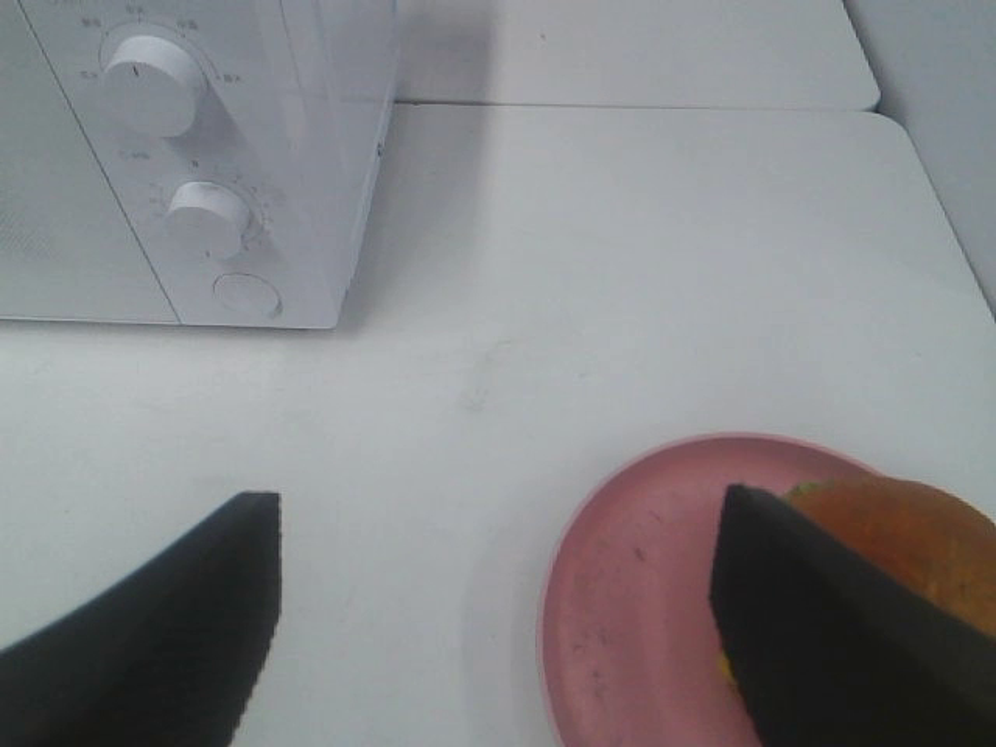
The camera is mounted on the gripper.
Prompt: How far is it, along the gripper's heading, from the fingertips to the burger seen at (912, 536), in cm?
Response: 13.5 centimetres.

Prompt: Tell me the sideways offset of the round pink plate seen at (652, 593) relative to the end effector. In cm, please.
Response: Right 7.7 centimetres.

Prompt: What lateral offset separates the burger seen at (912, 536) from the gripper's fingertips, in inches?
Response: Right 6.0 inches.

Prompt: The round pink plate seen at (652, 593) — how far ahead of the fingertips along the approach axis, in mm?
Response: 198 millimetres.

